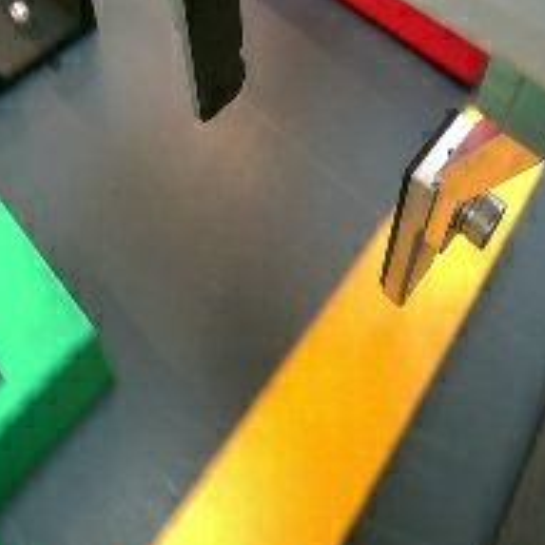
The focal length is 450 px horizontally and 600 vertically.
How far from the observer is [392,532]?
0.518ft

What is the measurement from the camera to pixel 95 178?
0.214 m

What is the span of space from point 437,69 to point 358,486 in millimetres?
207

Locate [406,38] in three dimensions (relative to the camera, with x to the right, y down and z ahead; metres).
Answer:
(0.081, -0.106, 0.265)

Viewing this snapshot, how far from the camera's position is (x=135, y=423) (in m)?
0.168

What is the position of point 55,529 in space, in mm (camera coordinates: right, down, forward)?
(-74, 66, 152)

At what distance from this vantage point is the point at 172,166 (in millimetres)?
220

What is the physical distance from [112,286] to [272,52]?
14.1 centimetres

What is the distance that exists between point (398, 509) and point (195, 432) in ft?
0.254

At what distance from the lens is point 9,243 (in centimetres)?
16.1

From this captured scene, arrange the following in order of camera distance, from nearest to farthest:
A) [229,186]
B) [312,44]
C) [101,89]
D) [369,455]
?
1. [369,455]
2. [229,186]
3. [101,89]
4. [312,44]

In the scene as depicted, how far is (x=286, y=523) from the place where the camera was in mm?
123

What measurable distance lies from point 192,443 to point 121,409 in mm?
29

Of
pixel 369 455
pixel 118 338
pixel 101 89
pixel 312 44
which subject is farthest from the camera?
pixel 312 44

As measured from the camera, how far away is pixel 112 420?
168 mm

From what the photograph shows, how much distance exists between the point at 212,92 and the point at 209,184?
62 millimetres

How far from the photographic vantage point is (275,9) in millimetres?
277

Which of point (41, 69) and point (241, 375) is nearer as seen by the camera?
point (241, 375)

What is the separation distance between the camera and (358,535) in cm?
15.7

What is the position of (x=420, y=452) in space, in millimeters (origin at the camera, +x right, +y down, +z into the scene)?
(57, 52, 170)

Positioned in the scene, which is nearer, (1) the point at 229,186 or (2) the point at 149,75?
(1) the point at 229,186

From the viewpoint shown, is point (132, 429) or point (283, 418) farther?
point (132, 429)

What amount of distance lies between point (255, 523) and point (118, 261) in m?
0.112
